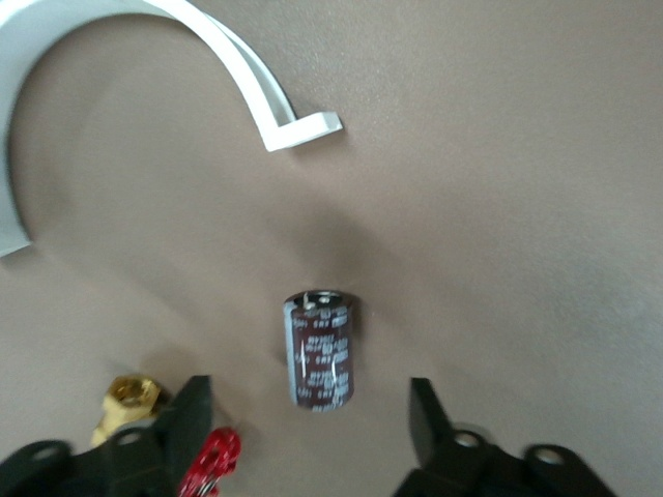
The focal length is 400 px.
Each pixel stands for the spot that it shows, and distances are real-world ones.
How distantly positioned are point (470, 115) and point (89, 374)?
0.784 ft

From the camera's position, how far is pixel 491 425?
0.194 m

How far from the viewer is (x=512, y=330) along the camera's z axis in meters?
0.181

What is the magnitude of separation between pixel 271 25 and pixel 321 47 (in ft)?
0.075

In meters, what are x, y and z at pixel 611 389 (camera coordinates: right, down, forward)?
(0.126, 0.062, 0.180)

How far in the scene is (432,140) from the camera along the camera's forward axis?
0.547 ft

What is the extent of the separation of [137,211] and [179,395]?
101 mm

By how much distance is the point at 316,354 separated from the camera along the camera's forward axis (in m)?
0.169

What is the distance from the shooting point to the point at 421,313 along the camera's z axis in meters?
0.186

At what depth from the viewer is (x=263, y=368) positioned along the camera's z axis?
206 mm

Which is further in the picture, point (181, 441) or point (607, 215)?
point (607, 215)

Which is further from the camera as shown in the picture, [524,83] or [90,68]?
[90,68]

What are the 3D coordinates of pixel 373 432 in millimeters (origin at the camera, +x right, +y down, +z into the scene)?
(20, 92, 206)

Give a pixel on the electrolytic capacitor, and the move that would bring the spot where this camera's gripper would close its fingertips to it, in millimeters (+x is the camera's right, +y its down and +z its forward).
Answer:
[321,349], offset (5, -22, 4)

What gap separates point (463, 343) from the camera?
18.6cm

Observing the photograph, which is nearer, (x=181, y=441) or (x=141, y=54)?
(x=181, y=441)

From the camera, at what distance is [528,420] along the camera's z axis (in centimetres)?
19.0

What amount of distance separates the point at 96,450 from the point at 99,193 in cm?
13.0
